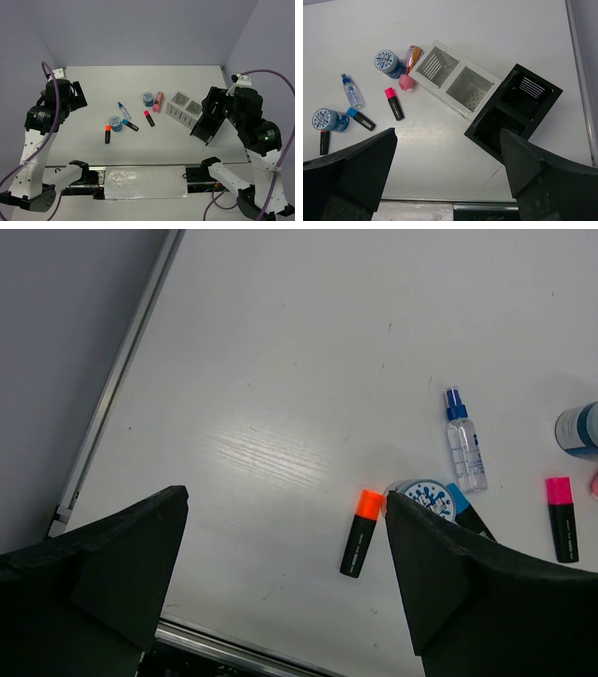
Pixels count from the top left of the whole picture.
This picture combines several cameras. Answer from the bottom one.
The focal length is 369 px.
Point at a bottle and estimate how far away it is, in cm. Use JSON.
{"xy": [465, 442], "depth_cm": 43.9}
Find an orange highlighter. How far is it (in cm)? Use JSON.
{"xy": [360, 533], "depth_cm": 43.9}
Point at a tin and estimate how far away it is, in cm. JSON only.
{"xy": [426, 497], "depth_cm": 39.0}
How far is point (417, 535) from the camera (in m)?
0.109
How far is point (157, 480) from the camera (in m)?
0.454
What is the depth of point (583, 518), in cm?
45.9
